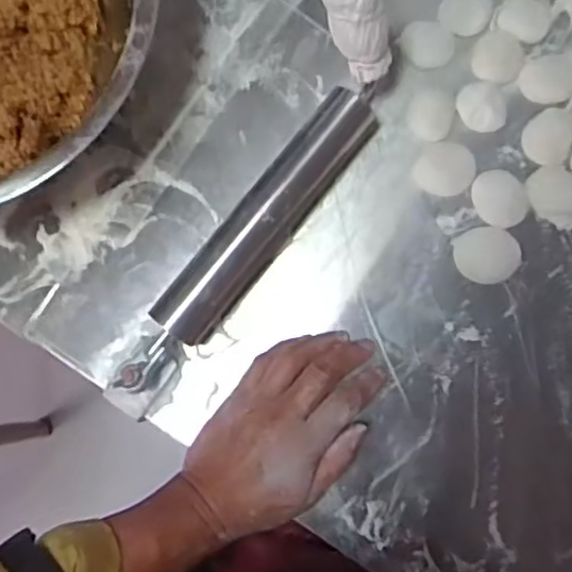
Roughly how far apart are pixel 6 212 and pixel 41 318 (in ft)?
0.270

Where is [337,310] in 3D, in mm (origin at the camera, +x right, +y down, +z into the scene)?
(36, 17, 465)

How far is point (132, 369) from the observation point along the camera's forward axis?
0.435 meters

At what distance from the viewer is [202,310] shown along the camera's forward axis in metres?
0.436

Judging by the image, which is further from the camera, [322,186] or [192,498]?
[322,186]

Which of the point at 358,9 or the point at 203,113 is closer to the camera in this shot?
the point at 358,9

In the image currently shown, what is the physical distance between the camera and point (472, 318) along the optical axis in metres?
0.451

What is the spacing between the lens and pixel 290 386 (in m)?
0.421

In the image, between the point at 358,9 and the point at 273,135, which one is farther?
the point at 273,135

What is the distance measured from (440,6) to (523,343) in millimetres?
251

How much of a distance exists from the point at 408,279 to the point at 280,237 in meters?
0.092

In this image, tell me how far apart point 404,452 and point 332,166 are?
0.199m

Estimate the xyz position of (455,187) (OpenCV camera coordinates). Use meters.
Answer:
(0.117, -0.068, 0.461)

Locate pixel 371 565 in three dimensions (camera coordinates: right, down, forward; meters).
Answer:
(0.056, 0.180, 0.443)

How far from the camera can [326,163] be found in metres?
0.454

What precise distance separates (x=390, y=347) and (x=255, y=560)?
18.4cm

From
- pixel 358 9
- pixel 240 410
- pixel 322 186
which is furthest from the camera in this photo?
pixel 322 186

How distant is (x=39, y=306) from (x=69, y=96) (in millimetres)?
148

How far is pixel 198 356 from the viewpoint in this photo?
1.532ft

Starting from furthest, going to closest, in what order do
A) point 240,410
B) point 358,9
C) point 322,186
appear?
point 322,186 > point 240,410 > point 358,9

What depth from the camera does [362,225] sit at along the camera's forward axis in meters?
0.469

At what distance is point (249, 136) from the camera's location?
488mm

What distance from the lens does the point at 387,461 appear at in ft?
1.485
